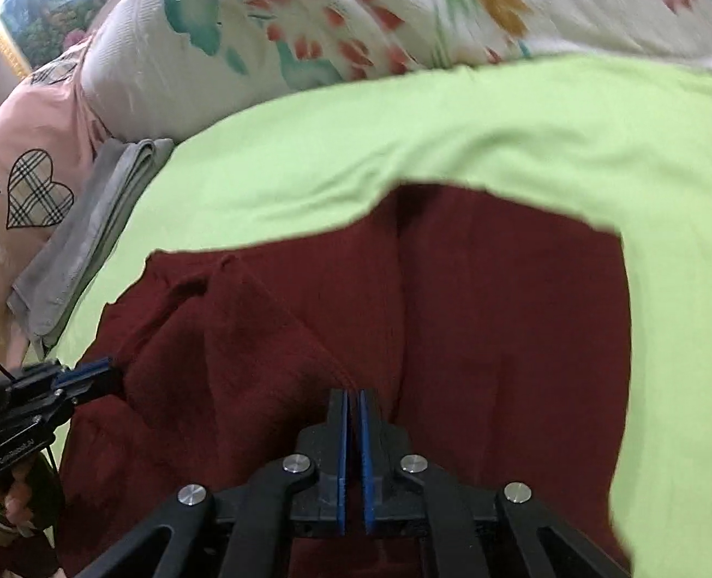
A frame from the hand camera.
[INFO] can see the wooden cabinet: 0
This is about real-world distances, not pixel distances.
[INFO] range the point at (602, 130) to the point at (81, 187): 37.4 in
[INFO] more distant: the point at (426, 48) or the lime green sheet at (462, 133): the point at (426, 48)
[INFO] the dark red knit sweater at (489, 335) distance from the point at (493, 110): 8.4 in
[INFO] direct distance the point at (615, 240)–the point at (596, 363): 2.9 in
